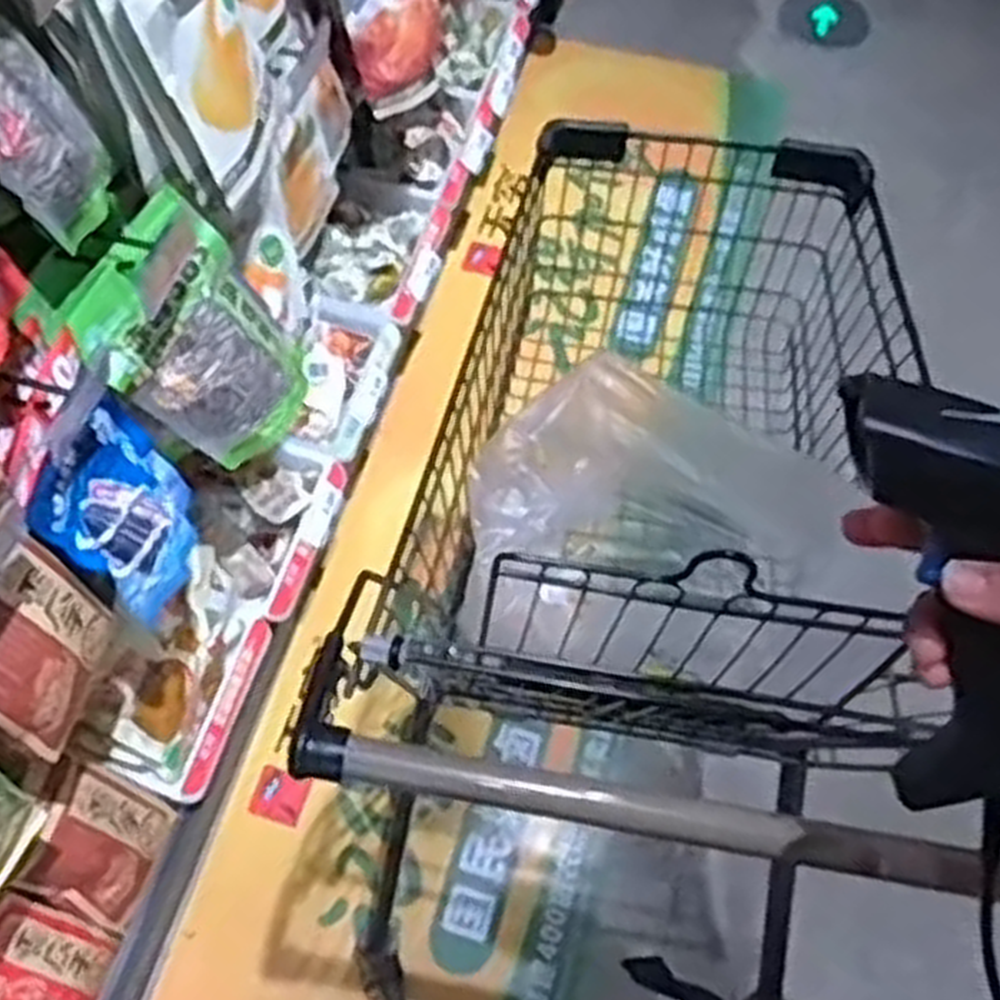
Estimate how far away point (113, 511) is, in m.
1.032
